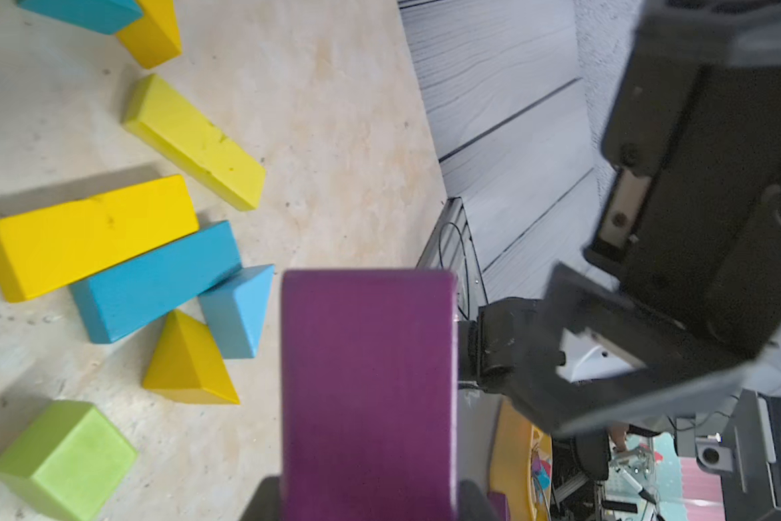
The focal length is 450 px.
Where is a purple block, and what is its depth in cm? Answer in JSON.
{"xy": [369, 328], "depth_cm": 7.5}
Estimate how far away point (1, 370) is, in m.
0.167
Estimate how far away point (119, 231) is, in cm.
20.0
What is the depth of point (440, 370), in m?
0.074
